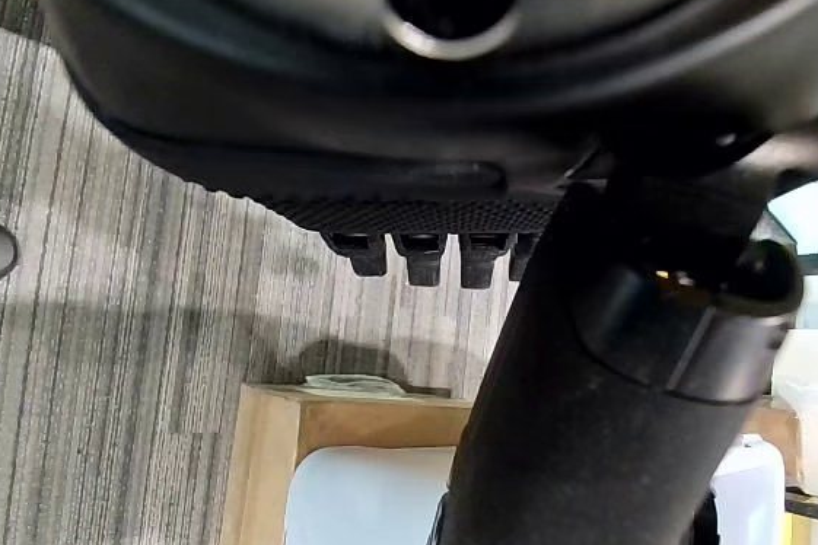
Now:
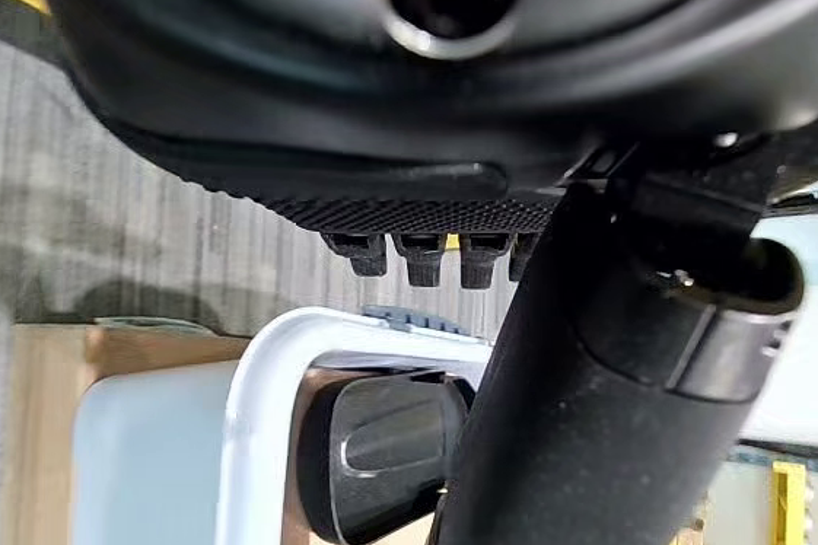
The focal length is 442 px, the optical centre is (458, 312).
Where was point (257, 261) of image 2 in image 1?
[440, 313]
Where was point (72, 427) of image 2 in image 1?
[283, 492]
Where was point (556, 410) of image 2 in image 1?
on the gripper
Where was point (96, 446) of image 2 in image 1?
[303, 519]
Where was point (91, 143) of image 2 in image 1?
hidden
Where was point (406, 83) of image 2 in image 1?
on the gripper
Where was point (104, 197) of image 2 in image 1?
[317, 262]
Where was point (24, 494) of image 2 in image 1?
[239, 543]
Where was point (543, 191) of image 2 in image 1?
on the gripper
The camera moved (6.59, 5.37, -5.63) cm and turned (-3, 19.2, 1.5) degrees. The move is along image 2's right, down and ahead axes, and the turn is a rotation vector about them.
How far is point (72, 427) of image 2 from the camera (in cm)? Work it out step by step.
In image 1: (283, 492)
Lens distortion: small
Corrected for the turn = (283, 492) rotated by (3, -19.2, -1.5) degrees = (90, 509)
Parallax in y = 509 − 427 = 82 px
Pixels from centre = 509 − 312 = 197 px
Depth = (focal length × move down − pixels from centre × move ahead) / parallax = (442 × 5.37 − 197 × (-5.63)) / 82 = (2373.54 − (-1109.11)) / 82 = 3482.65 / 82 = 42.5 cm
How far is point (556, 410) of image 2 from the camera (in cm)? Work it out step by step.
In image 1: it moves with the camera, so can't triangulate
Depth ≈ 6.7 cm
